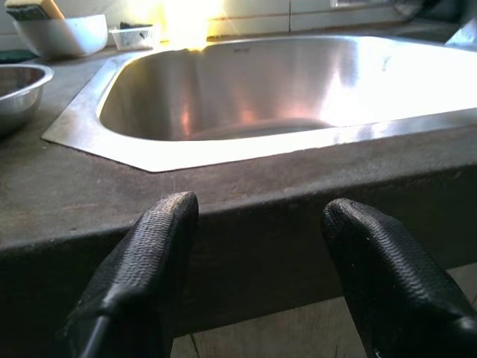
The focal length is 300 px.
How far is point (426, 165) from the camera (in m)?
0.135
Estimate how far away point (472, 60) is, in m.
0.365
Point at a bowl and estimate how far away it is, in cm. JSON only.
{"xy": [75, 36], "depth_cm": 44.4}
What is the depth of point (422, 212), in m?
0.141
